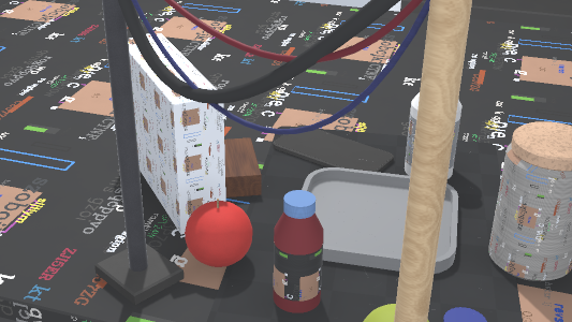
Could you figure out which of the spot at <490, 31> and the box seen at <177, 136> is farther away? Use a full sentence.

Of the spot at <490, 31> and the box seen at <177, 136>, the camera is farther from the spot at <490, 31>.

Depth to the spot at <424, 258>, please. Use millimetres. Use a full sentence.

Along the camera's viewing axis, the spot at <424, 258> is 504 millimeters out.

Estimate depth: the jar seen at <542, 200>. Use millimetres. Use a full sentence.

The camera sees the jar seen at <542, 200> at a depth of 778 millimeters.

